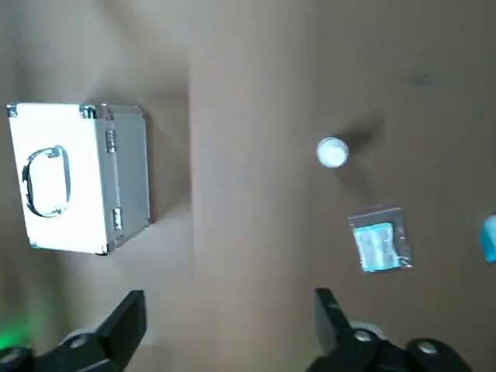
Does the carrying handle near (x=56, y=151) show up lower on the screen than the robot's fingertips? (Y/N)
N.
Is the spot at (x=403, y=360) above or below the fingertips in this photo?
Below.
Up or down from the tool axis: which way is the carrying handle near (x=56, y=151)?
Up.
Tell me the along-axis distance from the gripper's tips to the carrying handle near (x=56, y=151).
Approximately 0.322 m.
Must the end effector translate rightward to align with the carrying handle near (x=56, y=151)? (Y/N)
N.
